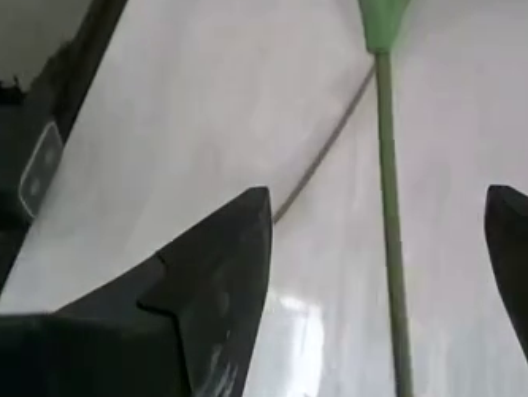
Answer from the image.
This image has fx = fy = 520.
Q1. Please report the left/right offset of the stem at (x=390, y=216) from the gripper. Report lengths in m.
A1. Should be 0.030 meters right.

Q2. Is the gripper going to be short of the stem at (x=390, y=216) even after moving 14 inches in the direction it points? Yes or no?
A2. No.

